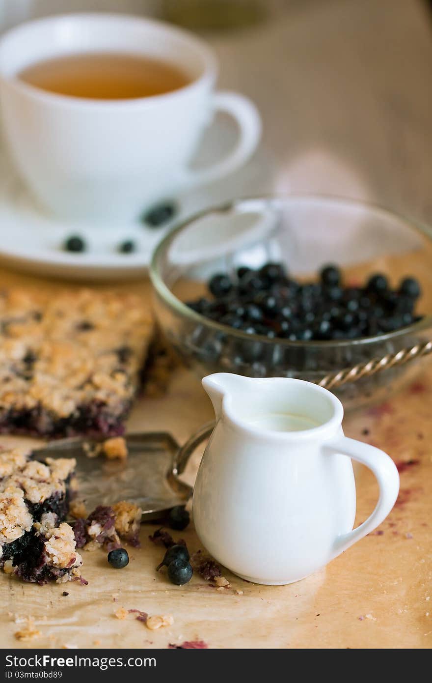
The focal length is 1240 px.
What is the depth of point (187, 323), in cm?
58.6
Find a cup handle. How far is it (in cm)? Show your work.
Pixel: (382, 479)
Edges: (359, 540), (368, 444)
Apparent span = sqrt((368 - 359)^2 + (540 - 444)^2) = 96 px
Real span ≈ 3.6 cm
Depth = focal length * real span / apparent span = 1240 * 3.6 / 96 = 46.5 cm
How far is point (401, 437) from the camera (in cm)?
60.7
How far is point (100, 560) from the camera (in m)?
0.512
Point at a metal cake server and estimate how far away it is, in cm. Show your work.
Pixel: (133, 471)
Edges: (32, 456), (183, 470)
Apparent span = sqrt((183 - 32)^2 + (470 - 456)^2) = 152 px
Real span ≈ 6.8 cm
Depth = focal length * real span / apparent span = 1240 * 6.8 / 152 = 55.5 cm
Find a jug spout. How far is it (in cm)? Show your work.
Pixel: (223, 388)
Edges: (210, 398), (240, 375)
Apparent span = sqrt((240 - 210)^2 + (398 - 375)^2) = 38 px
Real span ≈ 1.5 cm
Depth = focal length * real span / apparent span = 1240 * 1.5 / 38 = 48.9 cm
